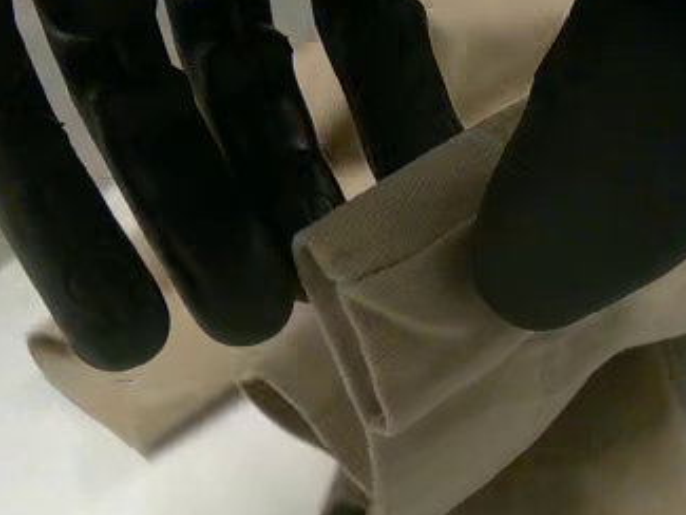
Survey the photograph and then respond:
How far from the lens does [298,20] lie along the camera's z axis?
0.761 metres

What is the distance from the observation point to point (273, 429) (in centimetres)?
28.9

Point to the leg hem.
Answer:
[374, 326]

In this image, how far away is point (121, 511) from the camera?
0.957 feet

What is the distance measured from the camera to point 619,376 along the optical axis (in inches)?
8.95

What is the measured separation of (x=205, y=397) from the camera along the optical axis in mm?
323

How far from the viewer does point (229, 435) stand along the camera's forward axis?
0.300 metres

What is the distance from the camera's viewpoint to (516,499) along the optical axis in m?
0.209
